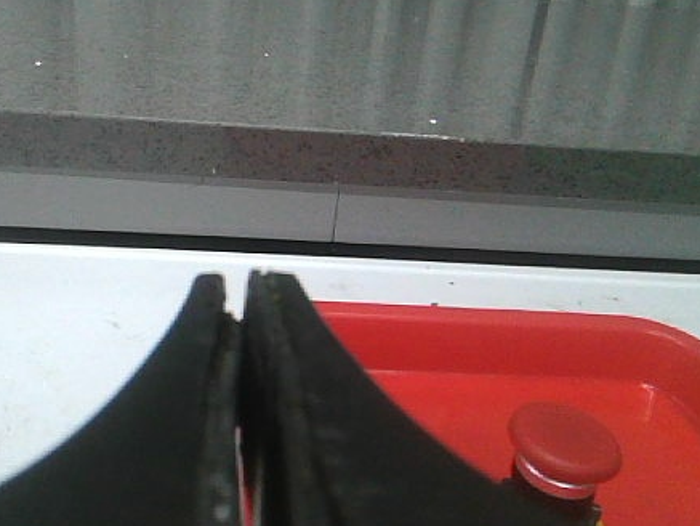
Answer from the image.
I'm wondering whether the red button at (566, 451) is less wide than 20 mm. Write 1 for yes and 0 for no. 0
If I'm looking through this camera, how far away is the red button at (566, 451) in mm? Tell me briefly. Estimated at 274 mm.
